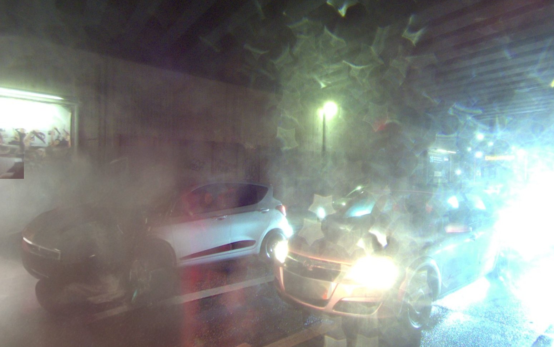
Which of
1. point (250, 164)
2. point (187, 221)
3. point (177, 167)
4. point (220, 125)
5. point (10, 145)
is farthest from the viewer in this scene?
point (250, 164)

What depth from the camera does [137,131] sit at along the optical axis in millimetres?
10961

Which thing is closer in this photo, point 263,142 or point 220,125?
point 220,125

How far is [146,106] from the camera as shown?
1109 centimetres

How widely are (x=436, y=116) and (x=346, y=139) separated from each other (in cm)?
830

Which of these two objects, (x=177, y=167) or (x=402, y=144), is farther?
(x=402, y=144)

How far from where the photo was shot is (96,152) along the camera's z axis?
10180 millimetres

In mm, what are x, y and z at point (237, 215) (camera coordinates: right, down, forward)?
(-645, 672, 5891)

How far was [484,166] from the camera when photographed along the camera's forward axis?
20.3 m

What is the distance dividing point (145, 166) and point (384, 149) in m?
13.8

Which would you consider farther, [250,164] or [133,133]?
[250,164]

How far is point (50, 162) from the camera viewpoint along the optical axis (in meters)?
9.35

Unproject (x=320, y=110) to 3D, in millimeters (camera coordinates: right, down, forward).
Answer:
(2026, -2795, 16473)

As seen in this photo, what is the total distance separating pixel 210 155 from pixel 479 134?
63.8m

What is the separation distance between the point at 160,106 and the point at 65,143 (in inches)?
116

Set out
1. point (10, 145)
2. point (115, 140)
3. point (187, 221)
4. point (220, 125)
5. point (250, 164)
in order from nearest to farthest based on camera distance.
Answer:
point (187, 221), point (10, 145), point (115, 140), point (220, 125), point (250, 164)

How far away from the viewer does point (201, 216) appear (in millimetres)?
5486

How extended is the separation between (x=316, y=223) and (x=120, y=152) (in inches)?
317

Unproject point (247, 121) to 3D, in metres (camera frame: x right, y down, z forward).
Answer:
(-1.15, -1.92, 13.68)

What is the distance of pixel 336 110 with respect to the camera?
680 inches

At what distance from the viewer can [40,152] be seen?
9208 mm

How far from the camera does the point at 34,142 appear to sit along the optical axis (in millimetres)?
9141

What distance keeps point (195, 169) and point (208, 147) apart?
0.91 m
